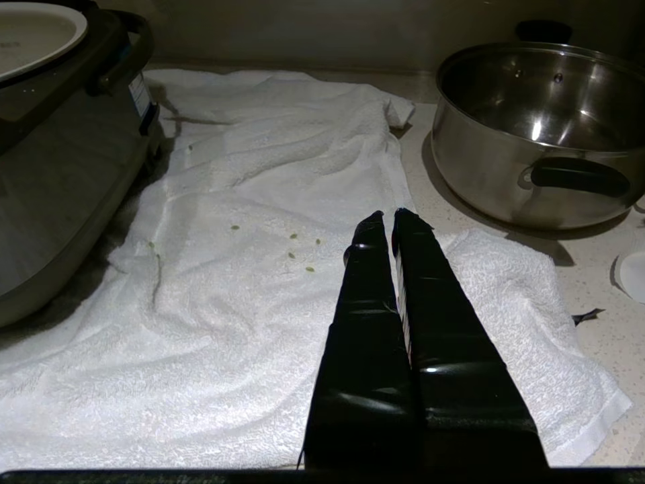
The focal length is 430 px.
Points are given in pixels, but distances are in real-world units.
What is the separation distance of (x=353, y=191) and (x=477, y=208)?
0.450ft

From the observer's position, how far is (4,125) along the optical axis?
30.1 cm

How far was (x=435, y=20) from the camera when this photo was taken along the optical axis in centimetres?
59.3

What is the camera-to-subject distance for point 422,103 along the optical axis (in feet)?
2.031

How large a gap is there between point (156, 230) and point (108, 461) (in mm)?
220

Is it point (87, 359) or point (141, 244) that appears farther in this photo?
point (141, 244)

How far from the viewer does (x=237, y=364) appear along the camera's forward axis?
0.341m

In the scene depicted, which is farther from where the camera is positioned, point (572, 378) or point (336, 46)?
point (336, 46)

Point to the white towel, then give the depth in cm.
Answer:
(252, 222), 45.5 cm

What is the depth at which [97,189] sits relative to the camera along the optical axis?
0.399 m

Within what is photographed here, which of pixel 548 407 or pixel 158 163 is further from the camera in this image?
pixel 158 163

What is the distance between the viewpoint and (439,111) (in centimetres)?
43.9

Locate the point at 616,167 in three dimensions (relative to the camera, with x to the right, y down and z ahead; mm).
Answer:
(254, -65, 349)

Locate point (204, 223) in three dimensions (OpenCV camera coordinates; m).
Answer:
(-0.120, -0.019, 0.456)

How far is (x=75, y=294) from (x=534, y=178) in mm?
403

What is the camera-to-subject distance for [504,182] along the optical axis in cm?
39.8

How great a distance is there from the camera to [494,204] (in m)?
0.421

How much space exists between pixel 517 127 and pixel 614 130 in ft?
0.359
